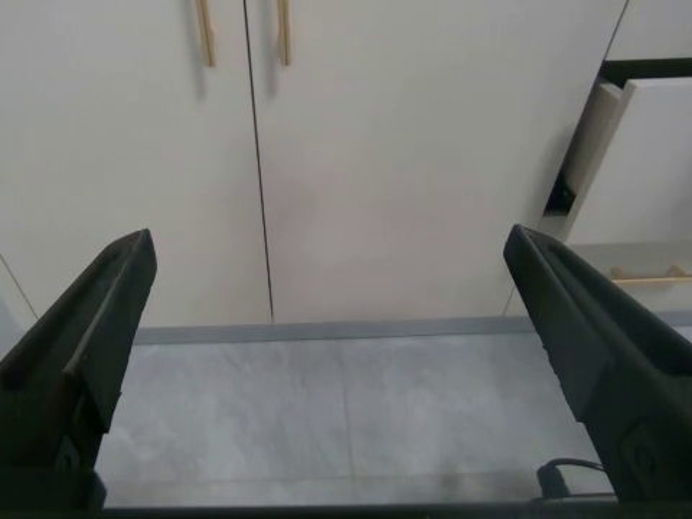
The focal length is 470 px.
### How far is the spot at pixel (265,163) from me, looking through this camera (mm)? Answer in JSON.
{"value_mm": 623}

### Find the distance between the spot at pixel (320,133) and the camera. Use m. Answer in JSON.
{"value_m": 0.607}

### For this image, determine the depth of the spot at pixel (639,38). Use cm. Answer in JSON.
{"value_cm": 58.5}

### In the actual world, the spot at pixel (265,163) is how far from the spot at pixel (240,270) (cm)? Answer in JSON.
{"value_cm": 20.0}

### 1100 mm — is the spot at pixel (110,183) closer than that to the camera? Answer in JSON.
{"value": true}

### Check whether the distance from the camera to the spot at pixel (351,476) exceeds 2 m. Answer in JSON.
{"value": false}

